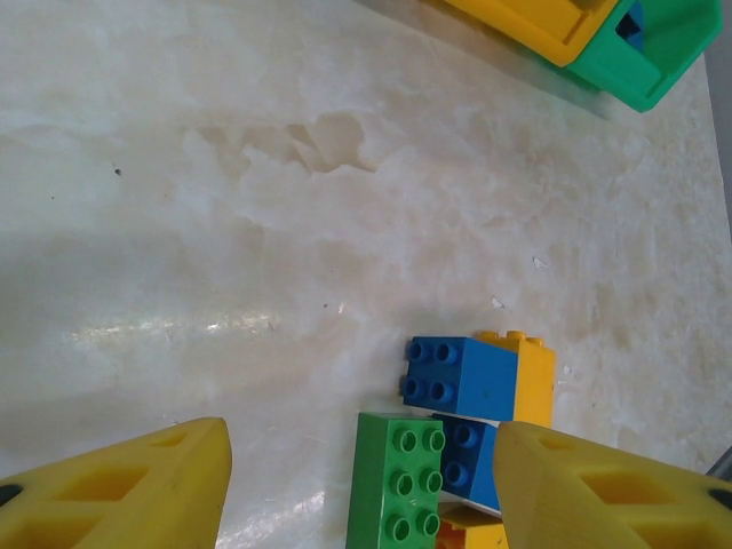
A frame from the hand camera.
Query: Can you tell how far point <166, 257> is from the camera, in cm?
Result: 14.9 centimeters.
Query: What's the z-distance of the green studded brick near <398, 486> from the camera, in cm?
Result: 17.1 centimeters.
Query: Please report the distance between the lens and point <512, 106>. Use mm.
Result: 284 millimeters.
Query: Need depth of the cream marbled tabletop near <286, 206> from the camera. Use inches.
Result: 7.0 inches.
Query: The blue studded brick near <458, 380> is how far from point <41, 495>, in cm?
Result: 14.9 centimeters.
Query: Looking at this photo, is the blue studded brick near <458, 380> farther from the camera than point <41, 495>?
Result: Yes.
